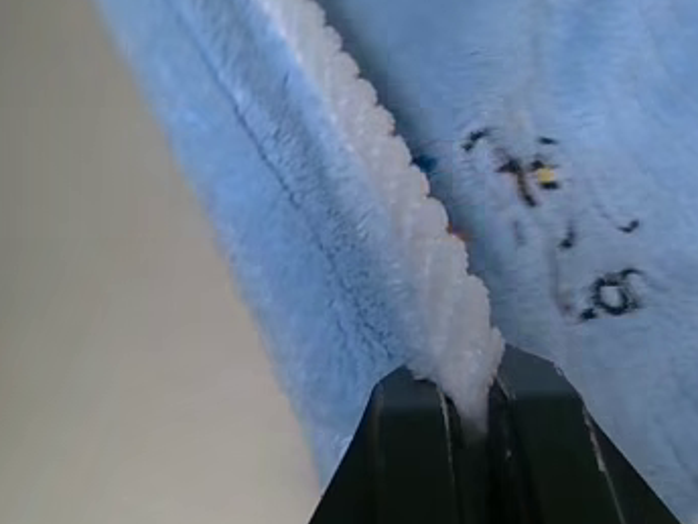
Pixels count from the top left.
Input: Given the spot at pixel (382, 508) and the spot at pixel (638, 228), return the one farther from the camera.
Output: The spot at pixel (638, 228) is the farther one.
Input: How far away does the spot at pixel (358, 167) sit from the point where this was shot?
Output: Its depth is about 3.9 in.
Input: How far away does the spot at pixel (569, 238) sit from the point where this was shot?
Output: Estimated at 6.0 in.
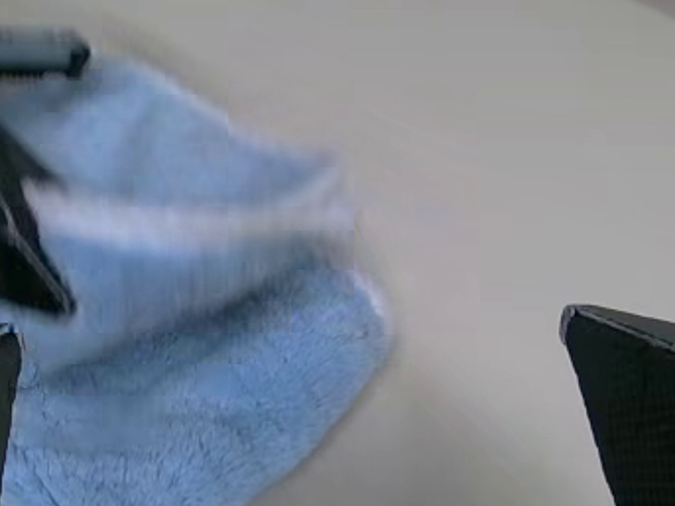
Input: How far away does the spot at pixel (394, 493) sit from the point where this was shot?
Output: Its depth is about 8.5 in.
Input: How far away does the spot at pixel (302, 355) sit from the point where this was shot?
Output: Estimated at 9.2 in.
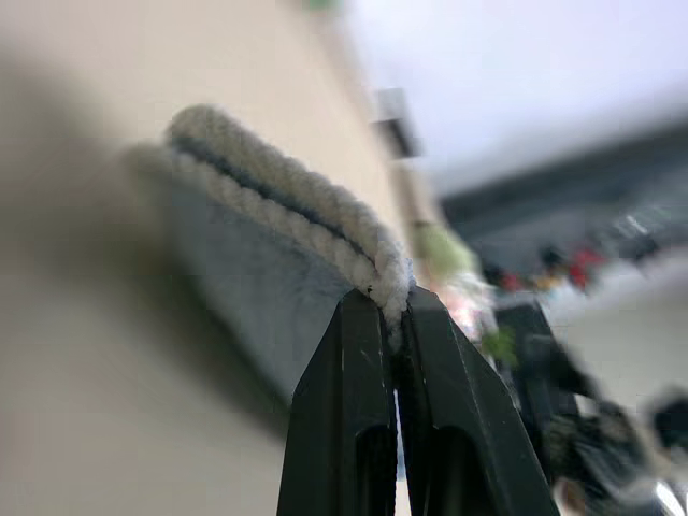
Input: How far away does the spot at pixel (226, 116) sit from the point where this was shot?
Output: Its depth is about 3.8 in.
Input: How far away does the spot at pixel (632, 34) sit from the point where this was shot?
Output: Estimated at 32.5 in.
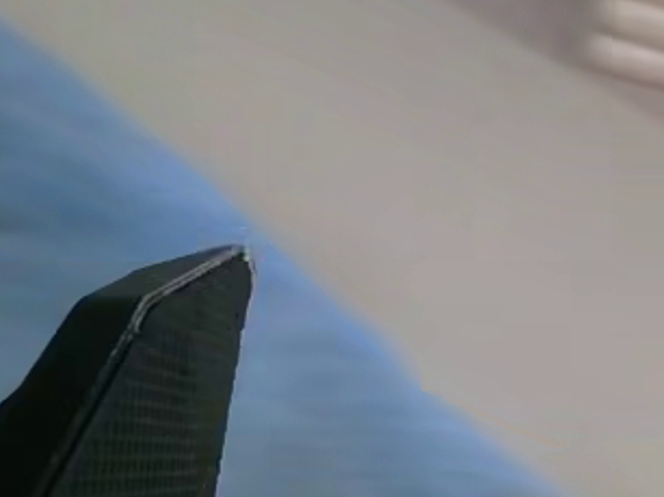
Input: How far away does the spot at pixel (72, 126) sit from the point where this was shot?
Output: Its depth is about 13.3 in.
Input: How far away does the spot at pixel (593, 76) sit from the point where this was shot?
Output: Estimated at 22.0 in.
